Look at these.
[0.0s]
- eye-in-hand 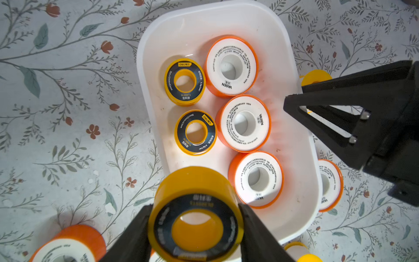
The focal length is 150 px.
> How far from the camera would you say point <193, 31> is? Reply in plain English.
The camera is separated from point <193, 31> by 0.176 metres.
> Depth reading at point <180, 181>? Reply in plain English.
Point <180, 181> appears at a camera distance of 0.082 metres.
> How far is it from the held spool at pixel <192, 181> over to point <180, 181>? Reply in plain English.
The held spool at pixel <192, 181> and point <180, 181> are 0.007 metres apart.
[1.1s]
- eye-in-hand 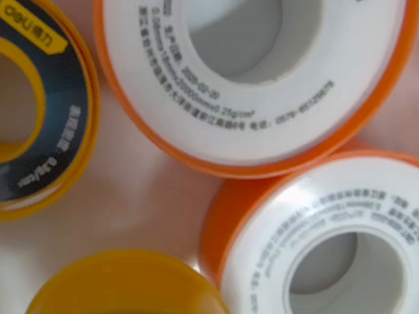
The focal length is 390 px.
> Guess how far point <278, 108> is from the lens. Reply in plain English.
From the lens, point <278, 108> is about 0.092 metres away.
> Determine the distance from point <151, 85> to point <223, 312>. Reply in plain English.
The real-world distance between point <151, 85> and point <223, 312> is approximately 0.050 metres.
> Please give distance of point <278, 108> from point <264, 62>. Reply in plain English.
The 3D distance between point <278, 108> and point <264, 62> comes to 0.015 metres.
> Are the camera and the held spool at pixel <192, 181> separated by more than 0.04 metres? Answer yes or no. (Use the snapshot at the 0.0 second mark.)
Yes.
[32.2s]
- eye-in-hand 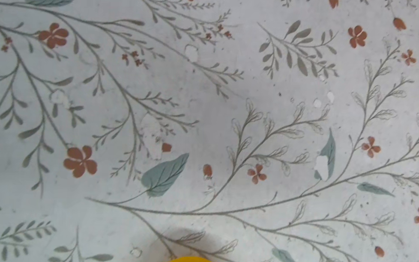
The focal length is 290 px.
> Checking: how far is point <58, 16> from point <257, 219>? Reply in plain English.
As the crow flies, point <58, 16> to point <257, 219> is 0.173 metres.
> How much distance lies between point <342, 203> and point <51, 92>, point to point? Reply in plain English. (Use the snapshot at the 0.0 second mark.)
Between point <342, 203> and point <51, 92>, the distance is 0.462 metres.
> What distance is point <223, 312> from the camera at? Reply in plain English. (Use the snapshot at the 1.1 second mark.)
The camera sees point <223, 312> at a depth of 0.089 metres.
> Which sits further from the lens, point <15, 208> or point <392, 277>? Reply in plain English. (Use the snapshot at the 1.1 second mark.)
Out of point <392, 277> and point <15, 208>, the one further from the camera is point <392, 277>.
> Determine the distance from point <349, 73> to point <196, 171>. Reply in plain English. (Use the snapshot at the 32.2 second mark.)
Point <196, 171> lies at a distance from point <349, 73> of about 0.126 metres.
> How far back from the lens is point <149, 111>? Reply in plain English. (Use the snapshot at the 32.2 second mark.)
Point <149, 111> lies at roughly 0.195 metres from the camera.
